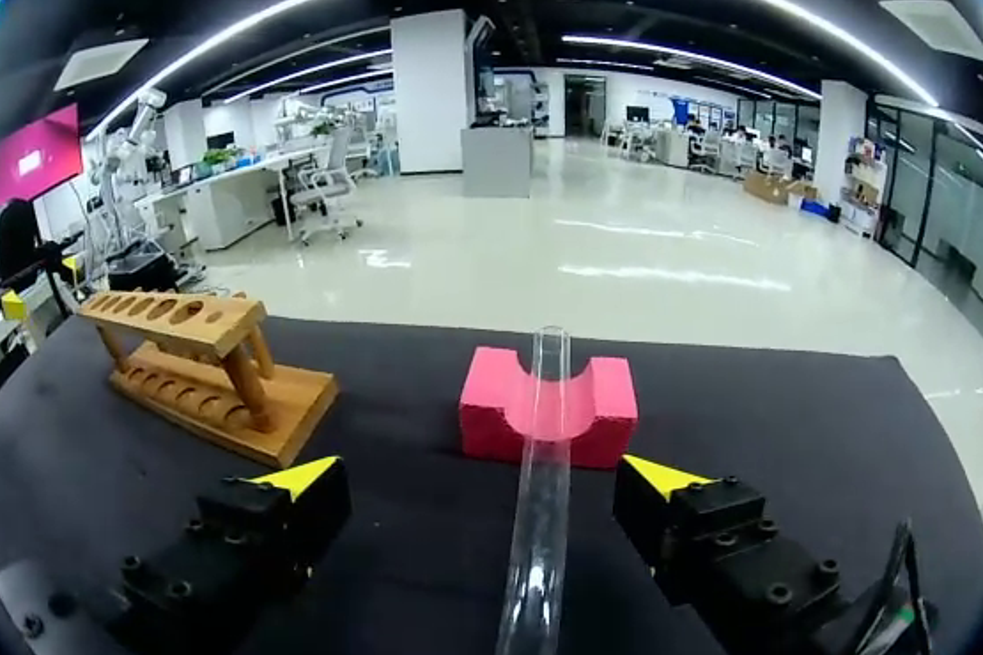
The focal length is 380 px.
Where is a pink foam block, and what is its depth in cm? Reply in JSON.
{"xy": [599, 418], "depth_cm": 15.3}
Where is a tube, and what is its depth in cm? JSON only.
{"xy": [534, 595], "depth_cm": 11.0}
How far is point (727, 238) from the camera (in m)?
2.89
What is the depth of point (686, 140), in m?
4.93
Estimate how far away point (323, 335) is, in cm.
27.2
